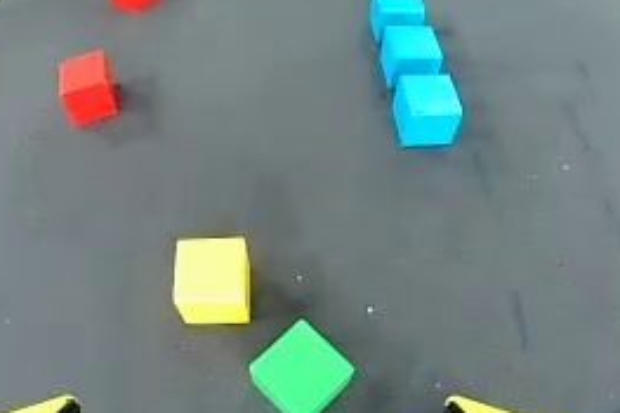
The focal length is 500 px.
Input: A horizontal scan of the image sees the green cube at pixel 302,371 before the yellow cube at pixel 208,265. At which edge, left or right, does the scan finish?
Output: left
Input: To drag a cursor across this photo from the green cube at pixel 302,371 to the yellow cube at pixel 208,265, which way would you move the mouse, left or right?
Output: left
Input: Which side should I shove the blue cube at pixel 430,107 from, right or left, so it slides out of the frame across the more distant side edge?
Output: right
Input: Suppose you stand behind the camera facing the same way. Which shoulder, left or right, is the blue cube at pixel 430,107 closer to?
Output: right
